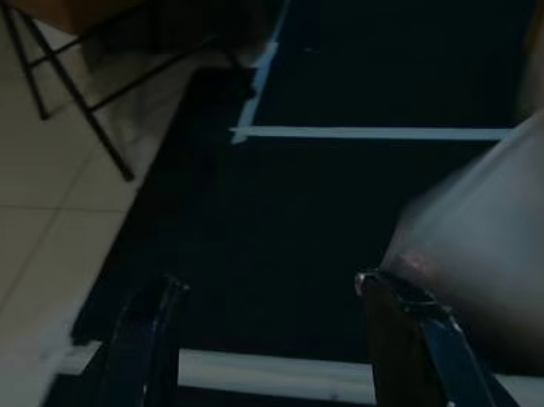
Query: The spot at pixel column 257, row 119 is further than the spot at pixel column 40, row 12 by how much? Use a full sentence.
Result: Compared with the spot at pixel column 40, row 12, the spot at pixel column 257, row 119 is farther from the lens by 34.4 cm.
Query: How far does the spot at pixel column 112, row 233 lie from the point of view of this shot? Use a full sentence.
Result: Along the camera's viewing axis, the spot at pixel column 112, row 233 is 118.5 cm out.
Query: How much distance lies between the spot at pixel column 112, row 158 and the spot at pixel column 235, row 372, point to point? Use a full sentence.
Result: The spot at pixel column 112, row 158 and the spot at pixel column 235, row 372 sit about 57.9 cm from each other.
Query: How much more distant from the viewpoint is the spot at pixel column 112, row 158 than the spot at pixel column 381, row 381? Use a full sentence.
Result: Behind the spot at pixel column 381, row 381, at a greater camera distance, sits the spot at pixel column 112, row 158, by 117.2 cm.
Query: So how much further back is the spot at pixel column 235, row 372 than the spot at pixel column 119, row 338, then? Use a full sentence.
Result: From the viewpoint, the spot at pixel column 235, row 372 is farther than the spot at pixel column 119, row 338 by approximately 83.0 cm.
